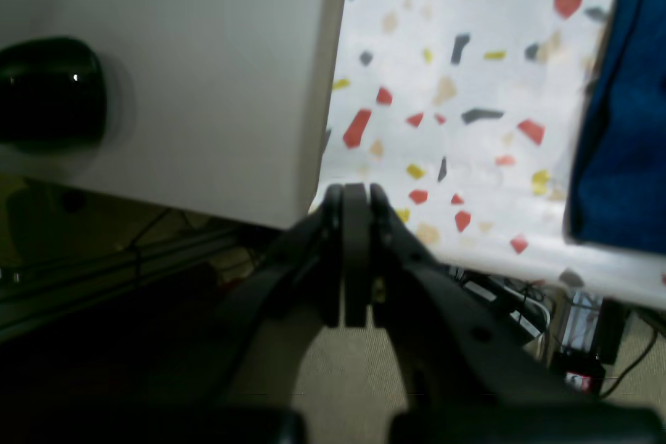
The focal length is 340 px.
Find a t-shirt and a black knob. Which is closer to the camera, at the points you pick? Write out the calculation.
T-shirt: at (659, 123), depth ≈ 14.9 cm
Black knob: at (36, 89), depth ≈ 20.8 cm
Depths: 14.9 < 20.8
Closer: t-shirt
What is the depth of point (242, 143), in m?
0.206
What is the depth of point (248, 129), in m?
0.204
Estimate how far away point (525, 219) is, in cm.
16.5
